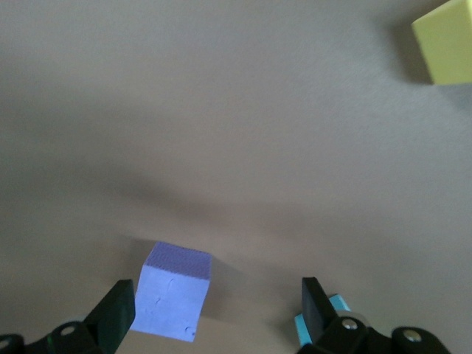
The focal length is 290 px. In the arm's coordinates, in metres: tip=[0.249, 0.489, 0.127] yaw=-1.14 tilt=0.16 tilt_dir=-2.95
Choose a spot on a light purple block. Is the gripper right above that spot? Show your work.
Light purple block: at (175, 273)
Where the gripper would land: (230, 202)
Error right in the image ≈ -0.042 m
Error up in the image ≈ -0.037 m
Image right, in the arm's axes = (cos(yaw), sin(yaw)) = (cos(-1.14), sin(-1.14)) = (0.418, -0.909)
Image up, in the arm's axes = (-sin(yaw), cos(yaw)) = (0.909, 0.418)
Move = error right * image right + error up * image up = -0.042 * (0.418, -0.909) + (-0.037) * (0.909, 0.418) = (-0.051, 0.023) m
New position = tip + move = (0.249, 0.489) + (-0.051, 0.023) = (0.198, 0.512) m
Length of the move = sqrt((-0.051)^2 + 0.023^2) = 0.056 m
Lined up (within 0.02 m)? 0.056 >= 0.02, so no
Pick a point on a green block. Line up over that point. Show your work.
Green block: at (443, 31)
Where the gripper would land: (230, 202)
Error right in the image ≈ 0.162 m
Error up in the image ≈ 0.148 m
Image right, in the arm's axes = (cos(yaw), sin(yaw)) = (cos(-1.14), sin(-1.14)) = (0.418, -0.909)
Image up, in the arm's axes = (-sin(yaw), cos(yaw)) = (0.909, 0.418)
Move = error right * image right + error up * image up = 0.162 * (0.418, -0.909) + 0.148 * (0.909, 0.418) = (0.202, -0.085) m
New position = tip + move = (0.249, 0.489) + (0.202, -0.085) = (0.451, 0.404) m
Length of the move = sqrt(0.202^2 + (-0.085)^2) = 0.219 m
Lined up already (within 0.02 m)? 0.219 >= 0.02, so no
